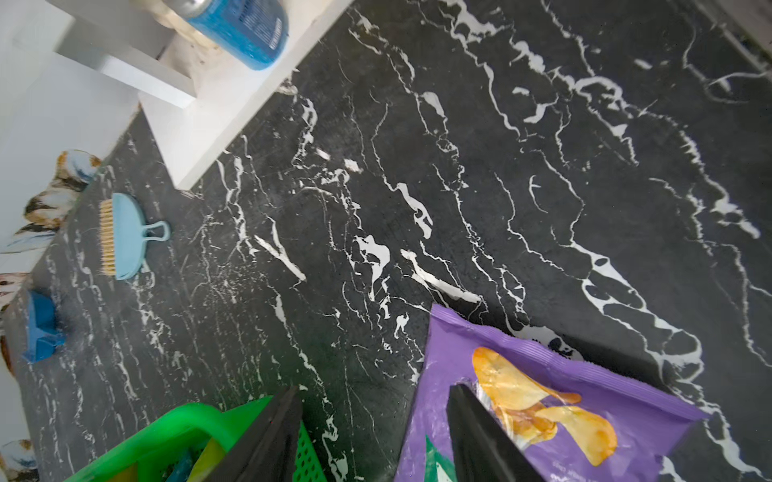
up/down move to align with the green basket at (191, 424) (tool frame) (inches)	down 4.9
wrist frame vert delta from the tool axis to the purple bag at (593, 425) (inches)	down 3.2
the blue jar at (245, 25) vertical offset from gripper line, end-effector frame (inches)	up 5.5
the purple bag at (593, 425) horizontal offset from tool tip (inches)	right 5.3
remaining stroke from the jaw tips to the green basket at (191, 424) (inches)	2.6
the green basket at (191, 424) left/right of gripper	left
the blue jar at (245, 25) horizontal side vs hand	left
